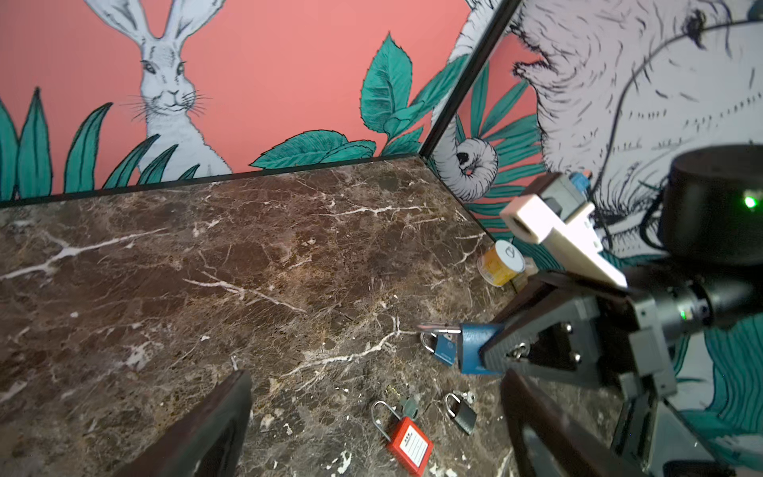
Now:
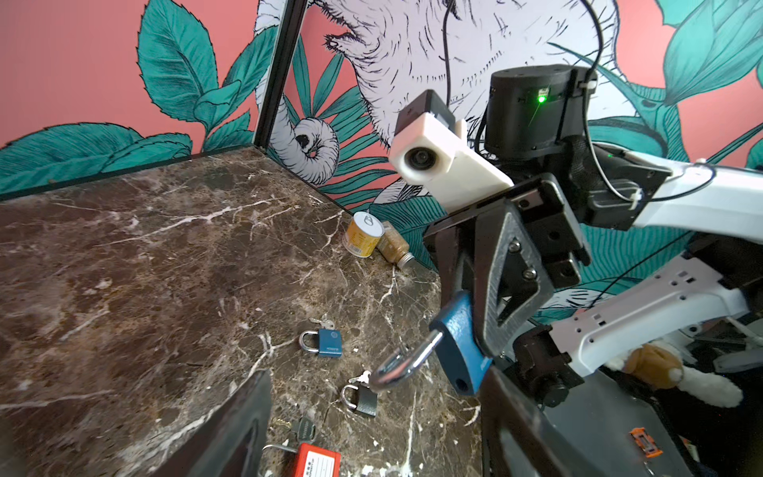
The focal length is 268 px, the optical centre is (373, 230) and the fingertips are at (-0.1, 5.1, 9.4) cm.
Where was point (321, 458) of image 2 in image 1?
[418, 437]
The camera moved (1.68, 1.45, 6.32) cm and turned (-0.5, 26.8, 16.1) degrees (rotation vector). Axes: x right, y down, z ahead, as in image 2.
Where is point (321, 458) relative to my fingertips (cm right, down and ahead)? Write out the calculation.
Match in image 1: (418, 437)
Lens distortion: small
With the camera's turn undone = (418, 437) rotated by (0.5, -26.8, -16.1) degrees = (347, 427)
Shift in y = 427 − 458 = -31 px
Pixels from centre = 427 − 230 = 197 px
Depth = (focal length × move down − pixels from centre × move ahead) ÷ shift = (268 × 1.45 − 197 × 6.32) ÷ (-31) = (388.6 − 1245.04) ÷ (-31) = -856.44 ÷ (-31) = 27.6 cm
Right of the camera ≈ -5.4 cm
Down from the camera ≈ 22.0 cm
From the fingertips = (right, down, depth) − fingertips = (-5.4, 22.0, 27.6) − (-0.1, 5.1, 9.4) = (-5.3, 16.9, 18.2) cm
Between the fingers? no
